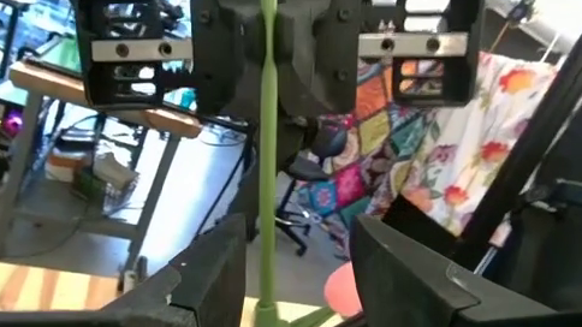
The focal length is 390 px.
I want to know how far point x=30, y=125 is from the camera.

144 cm.

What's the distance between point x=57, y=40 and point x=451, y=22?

227 cm.

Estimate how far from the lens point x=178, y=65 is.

19 cm.

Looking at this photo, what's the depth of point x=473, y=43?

19 cm.

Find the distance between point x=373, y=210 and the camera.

289 cm.

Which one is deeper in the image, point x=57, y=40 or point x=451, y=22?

Point x=57, y=40.

